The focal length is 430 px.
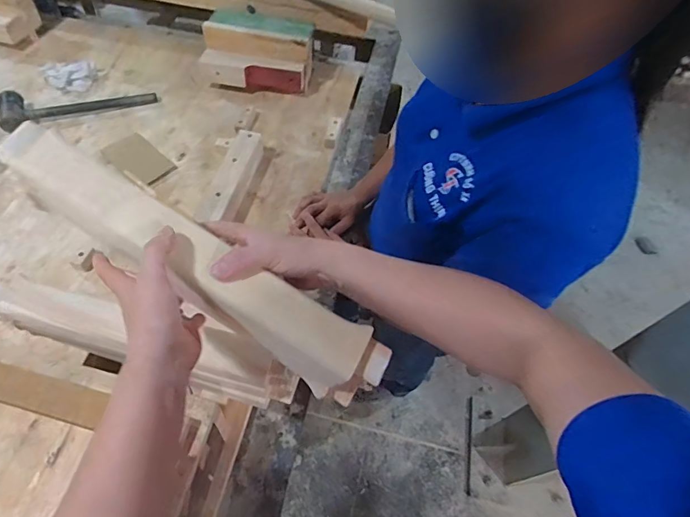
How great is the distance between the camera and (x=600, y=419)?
0.286 metres

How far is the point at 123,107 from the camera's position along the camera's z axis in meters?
0.964

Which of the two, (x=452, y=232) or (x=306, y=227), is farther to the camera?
(x=306, y=227)

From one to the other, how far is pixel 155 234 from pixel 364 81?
886 millimetres

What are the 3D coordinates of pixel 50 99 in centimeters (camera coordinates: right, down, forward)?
(-69.6, -37.7, 97.3)

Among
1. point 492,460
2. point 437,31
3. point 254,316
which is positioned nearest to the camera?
point 254,316

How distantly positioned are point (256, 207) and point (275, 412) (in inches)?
15.62

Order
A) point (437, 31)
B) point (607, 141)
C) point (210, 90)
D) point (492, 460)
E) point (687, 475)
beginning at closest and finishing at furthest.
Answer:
point (687, 475)
point (607, 141)
point (437, 31)
point (210, 90)
point (492, 460)

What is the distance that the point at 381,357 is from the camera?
16.41 inches

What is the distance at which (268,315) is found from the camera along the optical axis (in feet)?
1.274

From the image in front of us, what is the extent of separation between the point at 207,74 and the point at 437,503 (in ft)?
4.343

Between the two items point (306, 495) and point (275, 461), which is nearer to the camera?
point (275, 461)

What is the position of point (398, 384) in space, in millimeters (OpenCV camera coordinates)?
(143, 346, 1207)

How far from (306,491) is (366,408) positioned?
30.8 centimetres

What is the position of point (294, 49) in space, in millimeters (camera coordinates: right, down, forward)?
(-115, -467, 966)

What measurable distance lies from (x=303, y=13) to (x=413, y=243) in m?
0.747

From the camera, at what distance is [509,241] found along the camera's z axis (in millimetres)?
490

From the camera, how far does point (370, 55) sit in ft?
3.972

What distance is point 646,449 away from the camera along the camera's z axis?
0.859ft

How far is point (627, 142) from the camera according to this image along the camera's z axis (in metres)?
0.432

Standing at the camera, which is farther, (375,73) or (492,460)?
(492,460)

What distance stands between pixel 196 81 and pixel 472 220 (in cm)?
82.8

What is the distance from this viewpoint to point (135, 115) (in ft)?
3.095
